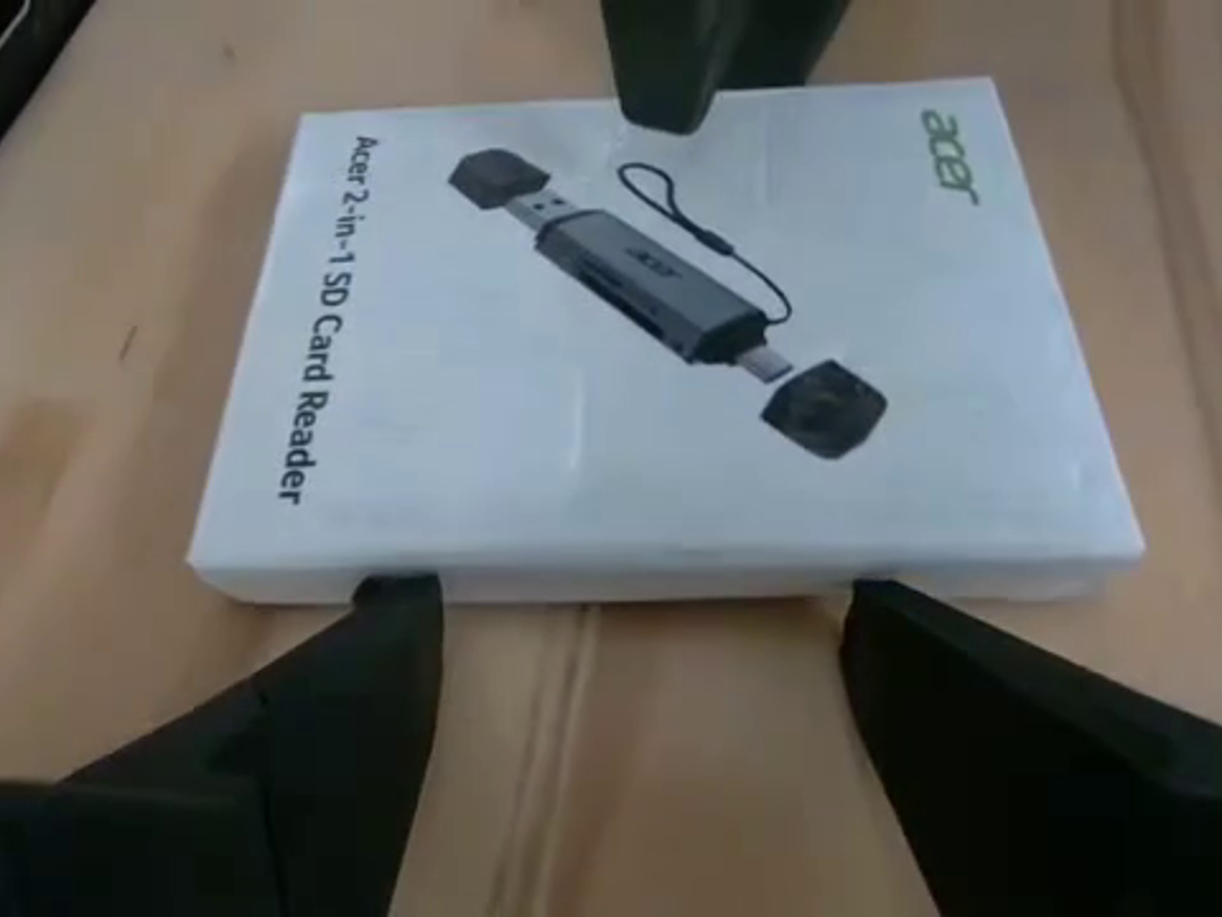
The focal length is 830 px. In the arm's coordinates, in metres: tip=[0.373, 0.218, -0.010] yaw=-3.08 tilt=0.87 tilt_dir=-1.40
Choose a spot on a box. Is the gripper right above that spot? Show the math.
Box: at (637, 566)
Going straight down, the gripper lands at: (655, 599)
Offset right in the picture ~ -0.001 m
Offset up in the picture ~ 0.000 m
Picture right, in the arm's axes = (cos(yaw), sin(yaw)) = (cos(-3.08), sin(-3.08)) = (-0.998, -0.062)
Picture up, in the arm's axes = (-sin(yaw), cos(yaw)) = (0.062, -0.998)
Move = offset right * picture right + offset up * picture up = -0.001 * (-0.998, -0.062) + 0.000 * (0.062, -0.998) = (0.001, 0.000) m
New position = tip + move = (0.373, 0.218) + (0.001, 0.000) = (0.374, 0.218) m
Distance to move = sqrt(0.001**2 + 0.000**2) = 0.001 m
Lined up (within 0.02 m)? 0.001 < 0.02, so yes
